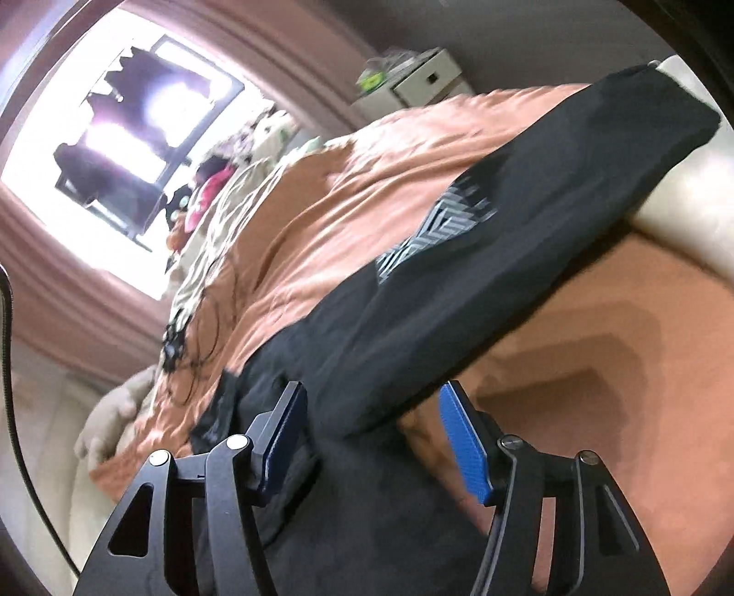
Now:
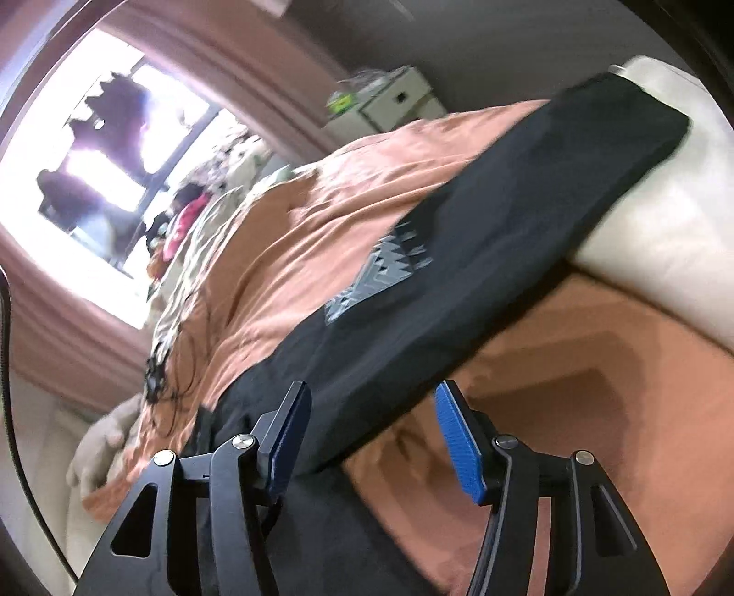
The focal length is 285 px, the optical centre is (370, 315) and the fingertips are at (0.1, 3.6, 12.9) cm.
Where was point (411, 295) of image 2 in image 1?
[476, 244]
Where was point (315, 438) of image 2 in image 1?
[360, 400]
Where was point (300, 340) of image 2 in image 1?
[345, 296]
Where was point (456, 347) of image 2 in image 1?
[522, 298]
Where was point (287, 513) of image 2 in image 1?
[328, 478]
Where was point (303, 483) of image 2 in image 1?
[351, 443]
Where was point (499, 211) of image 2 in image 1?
[561, 169]
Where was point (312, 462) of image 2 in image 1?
[360, 423]
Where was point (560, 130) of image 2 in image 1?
[610, 107]
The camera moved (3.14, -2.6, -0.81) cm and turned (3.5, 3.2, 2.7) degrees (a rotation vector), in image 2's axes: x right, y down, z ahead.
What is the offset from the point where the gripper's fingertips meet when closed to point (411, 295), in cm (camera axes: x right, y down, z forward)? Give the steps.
In image 1: (476, 244)
Lens distortion: too large to triangulate
Depth by eye: about 17.9 cm
Right of the camera = (x - centre x) * depth / focal length = (411 - 370) * 17.9 / 285 = 2.6 cm
Down from the camera = (y - centre y) * depth / focal length = (295 - 315) * 17.9 / 285 = -1.3 cm
Offset = (right, down, depth) - fingertips = (2.6, -1.3, 17.9) - (0.1, 3.6, 12.9) = (2.5, -4.9, 5.0) cm
Would closing now pinch that exact spot? no
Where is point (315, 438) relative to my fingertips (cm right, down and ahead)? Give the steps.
In image 1: (360, 400)
Lens distortion: too large to triangulate
Depth by eye: about 18.1 cm
Right of the camera: about -3.8 cm
Down from the camera: about 8.5 cm
Offset = (right, down, depth) - fingertips = (-3.8, 8.5, 18.1) - (0.1, 3.6, 12.9) = (-3.9, 4.9, 5.2) cm
Would closing now pinch that exact spot? no
